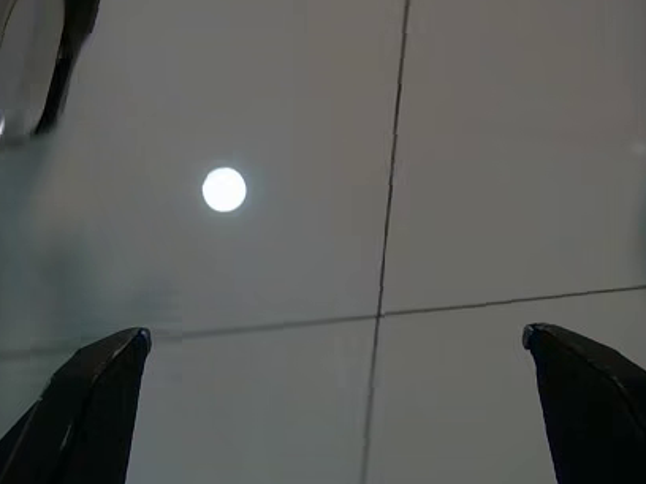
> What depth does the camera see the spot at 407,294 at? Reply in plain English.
The spot at 407,294 appears at a camera distance of 0.826 meters.
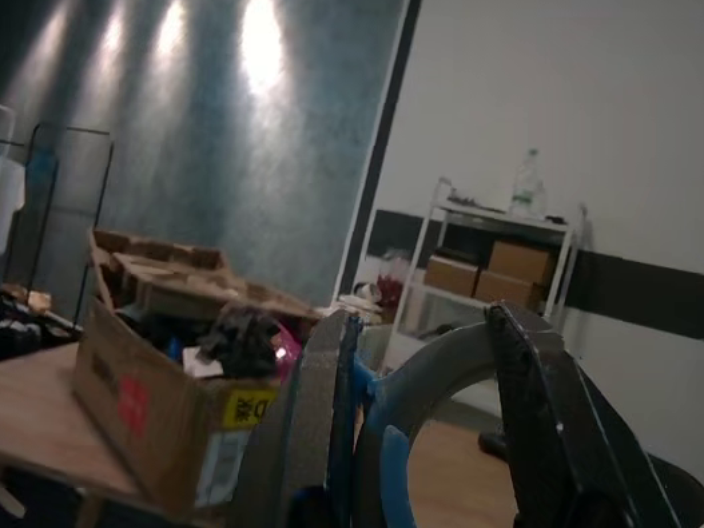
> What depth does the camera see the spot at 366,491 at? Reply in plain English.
The spot at 366,491 appears at a camera distance of 0.084 meters.
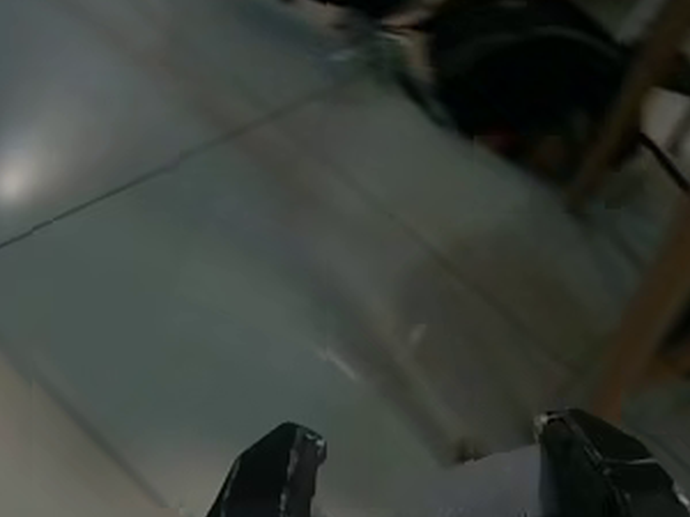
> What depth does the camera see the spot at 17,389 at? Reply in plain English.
The spot at 17,389 appears at a camera distance of 0.919 meters.
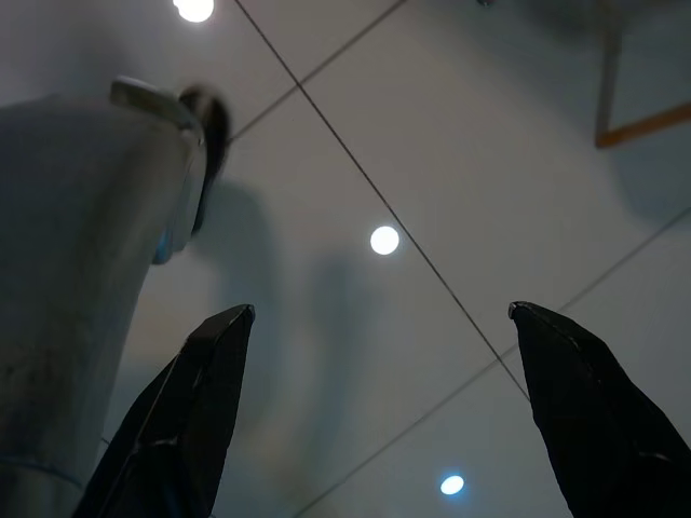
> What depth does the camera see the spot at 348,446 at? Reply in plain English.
The spot at 348,446 appears at a camera distance of 0.839 meters.
